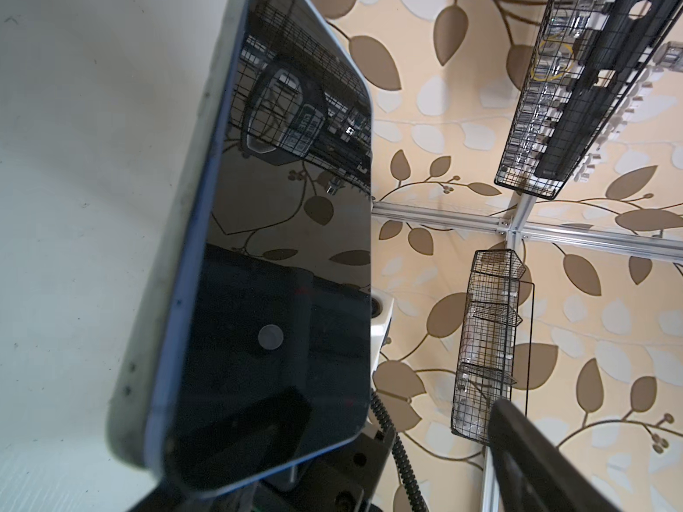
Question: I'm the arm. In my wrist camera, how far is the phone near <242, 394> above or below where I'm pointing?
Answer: up by 28 mm

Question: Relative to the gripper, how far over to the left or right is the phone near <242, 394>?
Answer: left by 32 mm

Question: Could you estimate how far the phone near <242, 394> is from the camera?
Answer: 70 mm

